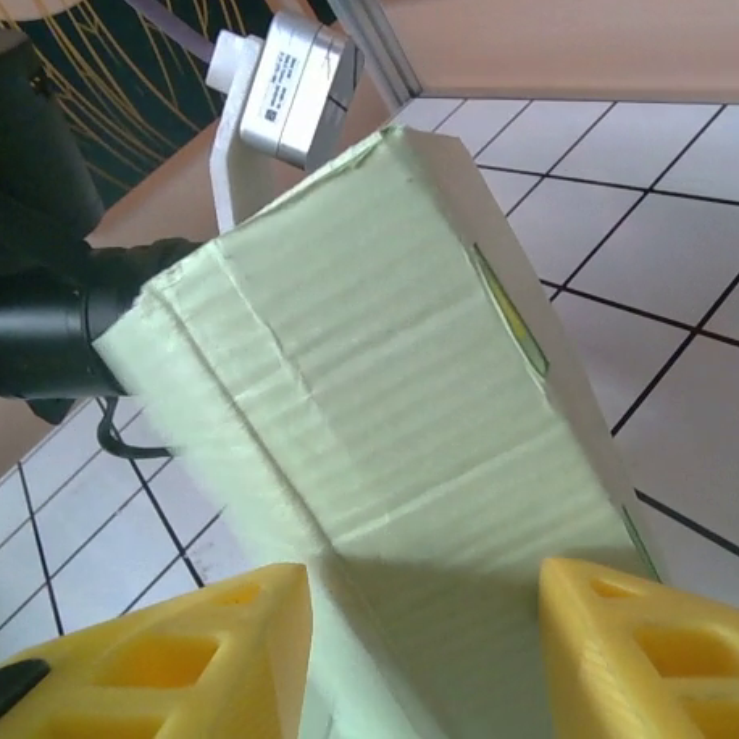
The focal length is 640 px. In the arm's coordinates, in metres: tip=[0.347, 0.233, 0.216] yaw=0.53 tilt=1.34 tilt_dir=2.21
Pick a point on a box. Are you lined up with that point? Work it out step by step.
Box: pixel (379, 370)
Going straight down, the gripper lands at: (423, 593)
Offset right in the image ≈ 0.007 m (measured in the arm's xy plane; from this camera angle, the point appears left of the landing spot)
Offset up in the image ≈ 0.017 m
Image right, in the arm's axes = (cos(yaw), sin(yaw)) = (cos(0.53), sin(0.53)) = (0.863, 0.506)
Image up, in the arm's axes = (-sin(yaw), cos(yaw)) = (-0.506, 0.863)
Move = offset right × image right + offset up × image up = 0.007 × (0.863, 0.506) + 0.017 × (-0.506, 0.863) = (-0.003, 0.018) m
Goal = tip + move = (0.347, 0.233) + (-0.003, 0.018) = (0.344, 0.251) m
Distance to move = √((-0.003)² + 0.018²) = 0.018 m
Lined up (within 0.02 m)? 0.018 < 0.02, so yes
